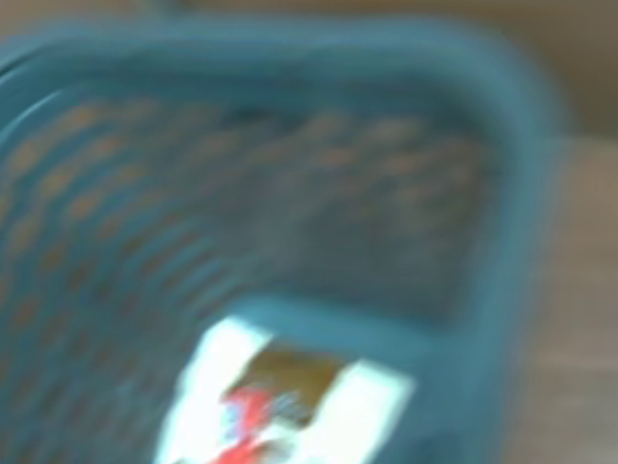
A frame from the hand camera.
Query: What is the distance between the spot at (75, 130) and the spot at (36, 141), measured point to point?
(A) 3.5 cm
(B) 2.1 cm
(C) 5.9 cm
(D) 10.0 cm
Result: (B) 2.1 cm
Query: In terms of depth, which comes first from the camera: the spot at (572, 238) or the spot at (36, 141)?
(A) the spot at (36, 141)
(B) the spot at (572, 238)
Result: (A) the spot at (36, 141)
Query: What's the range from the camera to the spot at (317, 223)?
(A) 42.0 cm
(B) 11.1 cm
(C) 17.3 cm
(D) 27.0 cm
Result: (A) 42.0 cm
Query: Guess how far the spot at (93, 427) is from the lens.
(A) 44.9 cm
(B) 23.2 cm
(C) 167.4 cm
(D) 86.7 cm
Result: (A) 44.9 cm
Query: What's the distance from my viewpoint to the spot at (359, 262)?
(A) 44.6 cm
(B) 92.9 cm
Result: (A) 44.6 cm
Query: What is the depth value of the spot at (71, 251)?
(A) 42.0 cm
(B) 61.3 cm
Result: (A) 42.0 cm
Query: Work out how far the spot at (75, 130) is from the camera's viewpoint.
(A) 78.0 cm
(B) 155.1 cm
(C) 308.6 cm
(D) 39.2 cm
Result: (D) 39.2 cm
